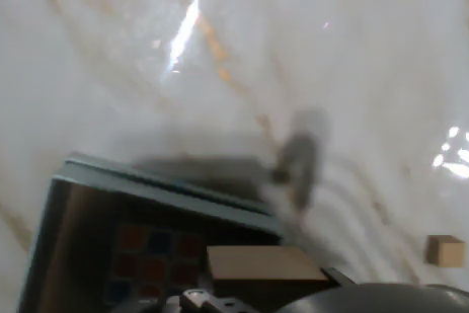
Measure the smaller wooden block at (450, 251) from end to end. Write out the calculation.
Physical span ≈ 3.1 cm
Edges: (426, 251), (464, 251)
Span in the image = 464 - 426 = 38 px
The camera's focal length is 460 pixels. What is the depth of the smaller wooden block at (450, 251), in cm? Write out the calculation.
Distance = focal length × physical span / span in the image = 460 × 3.1 / 38 = 37.5 cm
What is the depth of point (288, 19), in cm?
34.1
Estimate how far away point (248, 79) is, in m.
0.35
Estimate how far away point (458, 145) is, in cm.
37.4
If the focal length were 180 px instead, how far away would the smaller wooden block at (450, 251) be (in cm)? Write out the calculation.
Distance = focal length × physical span / span in the image = 180 × 3.1 / 38 = 14.7 cm
